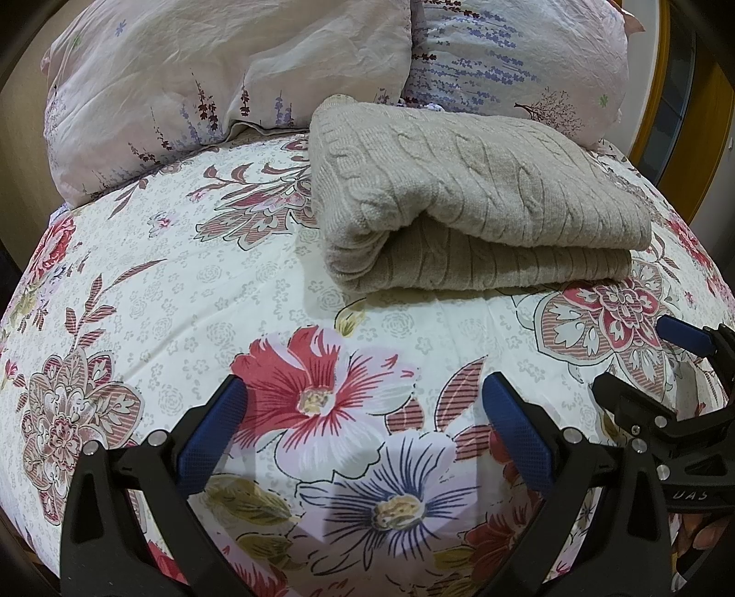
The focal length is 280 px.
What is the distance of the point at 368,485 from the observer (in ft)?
0.284

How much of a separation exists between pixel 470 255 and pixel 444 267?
0.050ft

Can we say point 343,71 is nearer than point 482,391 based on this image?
No

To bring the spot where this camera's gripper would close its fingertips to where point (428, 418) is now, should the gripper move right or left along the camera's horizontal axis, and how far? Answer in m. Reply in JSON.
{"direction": "right", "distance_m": 0.024}

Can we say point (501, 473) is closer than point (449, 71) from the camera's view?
Yes

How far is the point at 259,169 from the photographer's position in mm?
213

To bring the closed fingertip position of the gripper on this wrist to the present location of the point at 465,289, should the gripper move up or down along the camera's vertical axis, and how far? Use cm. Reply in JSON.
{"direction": "up", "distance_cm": 4.1}

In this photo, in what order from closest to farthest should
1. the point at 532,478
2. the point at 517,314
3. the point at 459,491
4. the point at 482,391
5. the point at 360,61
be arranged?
the point at 532,478 < the point at 459,491 < the point at 482,391 < the point at 517,314 < the point at 360,61

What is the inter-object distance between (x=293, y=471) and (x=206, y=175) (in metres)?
0.250

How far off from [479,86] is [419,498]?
15.49 inches

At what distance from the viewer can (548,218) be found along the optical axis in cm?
11.3

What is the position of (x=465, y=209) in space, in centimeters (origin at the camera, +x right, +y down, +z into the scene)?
(3.9, -3.6, 10.2)

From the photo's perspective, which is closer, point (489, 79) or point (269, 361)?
point (269, 361)

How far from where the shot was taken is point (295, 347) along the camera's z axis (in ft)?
0.389

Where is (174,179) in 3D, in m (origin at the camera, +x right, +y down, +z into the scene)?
(-0.190, -0.120, 0.213)

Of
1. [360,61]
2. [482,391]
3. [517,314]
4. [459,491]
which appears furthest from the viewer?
[360,61]

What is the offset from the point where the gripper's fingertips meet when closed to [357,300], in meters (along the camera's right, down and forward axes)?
(-0.004, -0.035, 0.004)

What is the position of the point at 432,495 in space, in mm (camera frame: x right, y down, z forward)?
(24, 71, 84)

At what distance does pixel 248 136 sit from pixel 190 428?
30.8 cm

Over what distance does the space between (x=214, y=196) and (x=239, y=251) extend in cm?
8.0

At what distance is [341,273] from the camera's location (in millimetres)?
111

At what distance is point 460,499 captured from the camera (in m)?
0.083

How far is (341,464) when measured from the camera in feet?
0.297

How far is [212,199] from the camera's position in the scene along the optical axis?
187mm

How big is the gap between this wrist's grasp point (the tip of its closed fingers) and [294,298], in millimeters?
50

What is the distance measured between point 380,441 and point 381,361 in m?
0.035

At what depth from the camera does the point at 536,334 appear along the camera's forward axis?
0.428 ft
